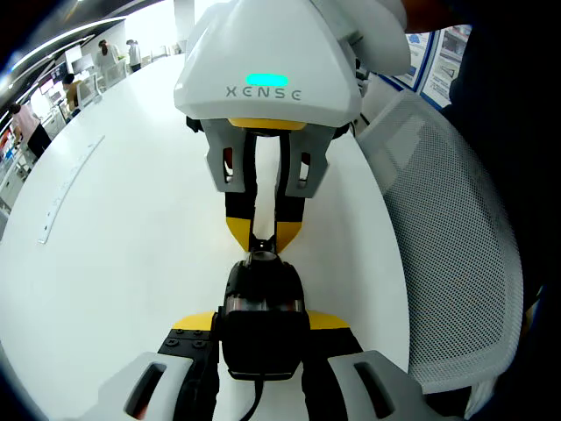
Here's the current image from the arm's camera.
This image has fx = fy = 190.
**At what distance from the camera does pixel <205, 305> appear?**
15.4cm

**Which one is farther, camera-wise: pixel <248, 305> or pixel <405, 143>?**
pixel <405, 143>

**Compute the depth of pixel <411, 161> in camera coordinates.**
22.1cm

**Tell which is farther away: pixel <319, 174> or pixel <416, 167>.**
pixel <416, 167>

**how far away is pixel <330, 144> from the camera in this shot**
28.8cm

